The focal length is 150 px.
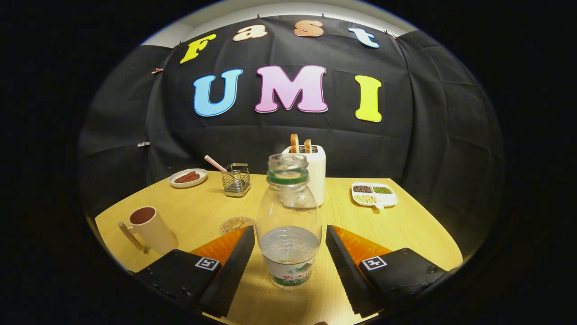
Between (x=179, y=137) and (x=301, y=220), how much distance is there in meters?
1.032

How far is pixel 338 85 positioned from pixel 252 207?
0.726 metres

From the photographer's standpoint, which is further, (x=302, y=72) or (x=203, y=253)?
(x=302, y=72)

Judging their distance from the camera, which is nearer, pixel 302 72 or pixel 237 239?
pixel 237 239

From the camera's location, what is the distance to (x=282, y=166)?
111mm

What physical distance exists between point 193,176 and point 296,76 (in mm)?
760

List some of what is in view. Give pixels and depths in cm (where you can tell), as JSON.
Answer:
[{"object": "round coaster", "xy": [235, 224], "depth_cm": 29.5}, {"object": "white toaster", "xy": [315, 174], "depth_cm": 35.9}, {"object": "table", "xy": [405, 225], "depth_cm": 26.4}, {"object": "cream cup", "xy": [151, 230]}, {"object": "divided dish", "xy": [374, 194], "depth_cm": 41.7}, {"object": "wire holder", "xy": [236, 179]}]

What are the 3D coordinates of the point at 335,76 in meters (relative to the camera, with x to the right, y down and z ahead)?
(0.221, -0.538, 0.592)

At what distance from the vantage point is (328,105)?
2.101ft

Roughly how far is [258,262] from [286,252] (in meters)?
0.148

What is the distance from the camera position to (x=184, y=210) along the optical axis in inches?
13.26

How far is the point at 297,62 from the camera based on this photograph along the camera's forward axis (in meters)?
0.583

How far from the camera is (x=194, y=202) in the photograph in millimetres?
391

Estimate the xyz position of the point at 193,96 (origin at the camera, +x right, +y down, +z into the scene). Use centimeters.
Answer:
(-61.9, -52.0, 66.8)

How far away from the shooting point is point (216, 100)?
0.671 metres

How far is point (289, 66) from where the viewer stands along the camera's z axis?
0.593m

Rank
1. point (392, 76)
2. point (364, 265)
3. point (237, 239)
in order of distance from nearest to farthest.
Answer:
point (364, 265) → point (237, 239) → point (392, 76)

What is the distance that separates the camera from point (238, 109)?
67.8 centimetres
